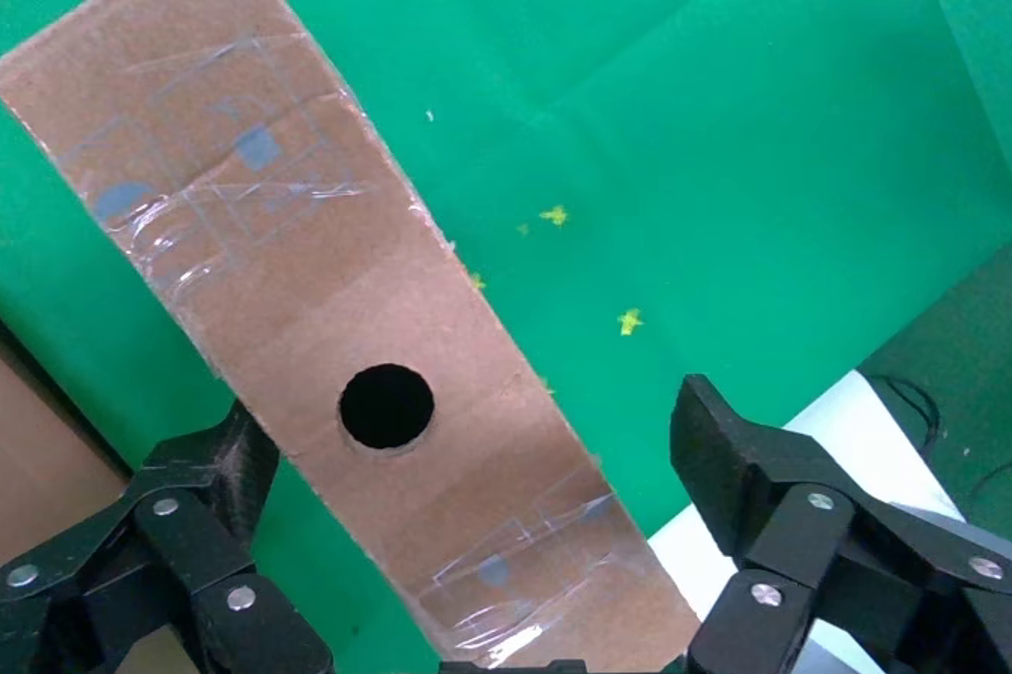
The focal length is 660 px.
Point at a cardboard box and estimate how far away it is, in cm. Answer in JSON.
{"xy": [180, 98], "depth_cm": 11.7}
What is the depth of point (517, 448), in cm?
13.9
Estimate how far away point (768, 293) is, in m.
0.431
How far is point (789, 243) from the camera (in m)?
0.428
